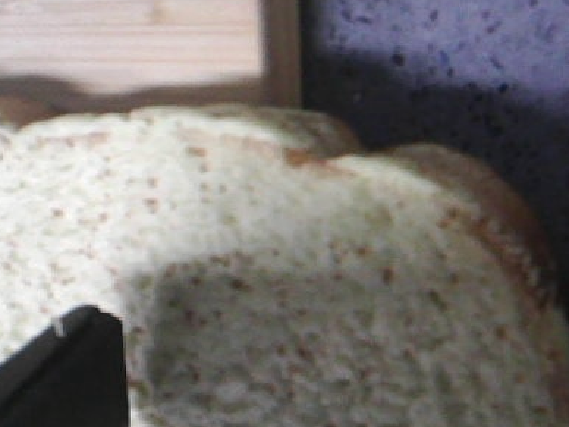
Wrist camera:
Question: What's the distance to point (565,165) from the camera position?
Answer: Estimated at 13.0 centimeters.

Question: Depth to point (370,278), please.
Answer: That's 11.5 centimeters.

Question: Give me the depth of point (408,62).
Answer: I'd estimate 13.8 centimeters.

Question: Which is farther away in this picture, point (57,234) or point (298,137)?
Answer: Point (57,234) is the farther one.

